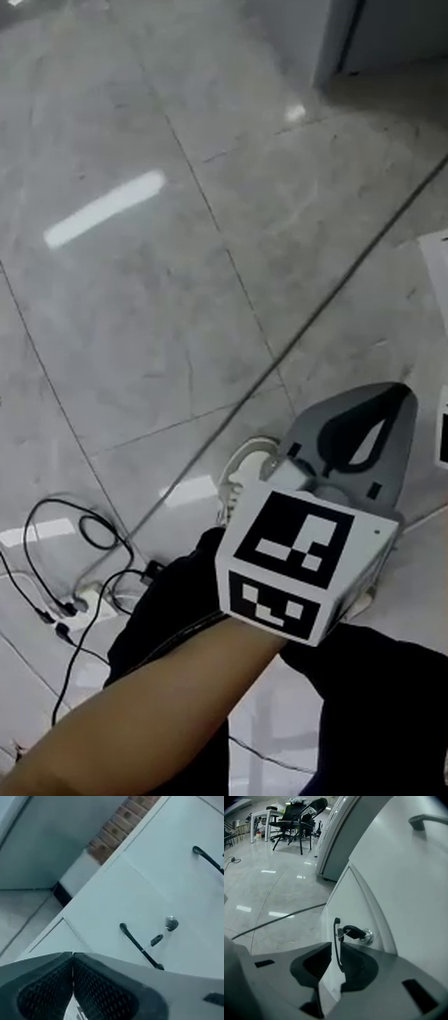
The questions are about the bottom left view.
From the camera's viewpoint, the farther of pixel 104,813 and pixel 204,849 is pixel 104,813.
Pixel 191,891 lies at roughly 0.250 meters from the camera.
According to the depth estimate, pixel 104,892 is 0.288 meters from the camera.
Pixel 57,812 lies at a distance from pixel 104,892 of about 0.358 meters.
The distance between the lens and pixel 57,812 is 0.410 meters.
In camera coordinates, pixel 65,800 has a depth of 0.393 meters.
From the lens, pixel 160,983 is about 0.068 meters away.
